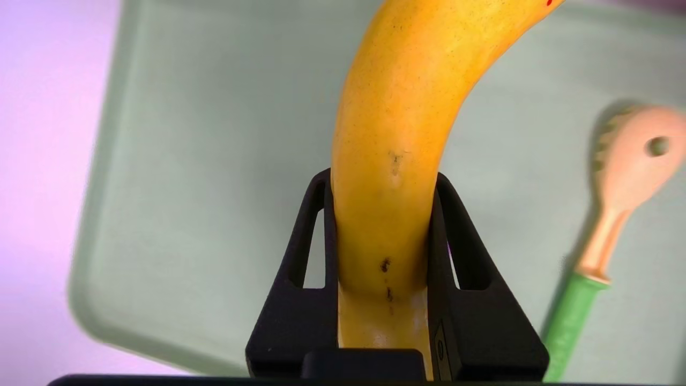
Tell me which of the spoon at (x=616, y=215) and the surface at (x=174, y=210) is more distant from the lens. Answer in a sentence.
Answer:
The surface at (x=174, y=210) is the farther one.
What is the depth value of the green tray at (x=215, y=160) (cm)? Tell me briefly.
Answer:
22.9 cm, roughly.
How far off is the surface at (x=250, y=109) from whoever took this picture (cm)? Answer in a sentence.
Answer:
Its depth is about 22.6 cm.
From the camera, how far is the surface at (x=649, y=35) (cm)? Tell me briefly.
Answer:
Approximately 18.8 cm.
